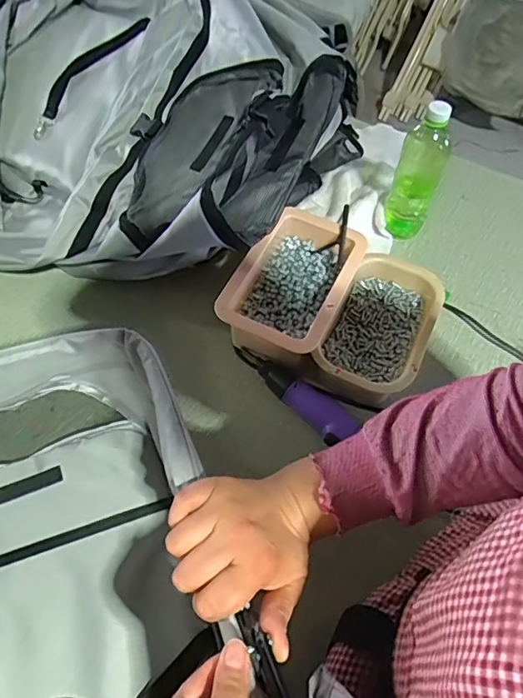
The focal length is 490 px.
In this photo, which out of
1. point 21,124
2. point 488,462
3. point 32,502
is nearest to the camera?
point 488,462

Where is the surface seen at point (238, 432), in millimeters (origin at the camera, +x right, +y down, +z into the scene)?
(-29, 106, 624)

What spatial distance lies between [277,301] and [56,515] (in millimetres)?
380

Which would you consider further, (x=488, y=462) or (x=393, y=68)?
(x=393, y=68)

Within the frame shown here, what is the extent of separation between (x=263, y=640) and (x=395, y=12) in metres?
2.81

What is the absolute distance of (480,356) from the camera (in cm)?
69.0

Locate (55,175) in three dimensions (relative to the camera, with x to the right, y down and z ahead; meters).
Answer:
(-0.306, -0.258, 0.731)

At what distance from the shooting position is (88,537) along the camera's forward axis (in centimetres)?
54.0

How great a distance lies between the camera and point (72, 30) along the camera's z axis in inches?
32.93

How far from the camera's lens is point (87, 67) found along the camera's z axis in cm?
79.7

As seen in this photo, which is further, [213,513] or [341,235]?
[341,235]

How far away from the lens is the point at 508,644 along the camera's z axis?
0.20 metres

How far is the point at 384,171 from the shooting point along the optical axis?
851 millimetres

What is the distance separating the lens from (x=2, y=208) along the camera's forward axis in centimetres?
76.4

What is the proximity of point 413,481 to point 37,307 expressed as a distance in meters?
0.61

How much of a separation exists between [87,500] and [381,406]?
14.78 inches

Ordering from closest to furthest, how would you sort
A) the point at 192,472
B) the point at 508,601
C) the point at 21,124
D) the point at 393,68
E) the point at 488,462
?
1. the point at 508,601
2. the point at 488,462
3. the point at 192,472
4. the point at 21,124
5. the point at 393,68

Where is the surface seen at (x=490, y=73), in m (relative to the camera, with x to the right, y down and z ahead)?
(0.966, -1.163, 2.080)

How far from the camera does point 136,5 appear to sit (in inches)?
31.71

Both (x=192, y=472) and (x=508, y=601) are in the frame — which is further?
(x=192, y=472)

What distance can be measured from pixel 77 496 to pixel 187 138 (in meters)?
0.48

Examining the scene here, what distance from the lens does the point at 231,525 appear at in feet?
1.10

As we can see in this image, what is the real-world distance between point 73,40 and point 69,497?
744 mm
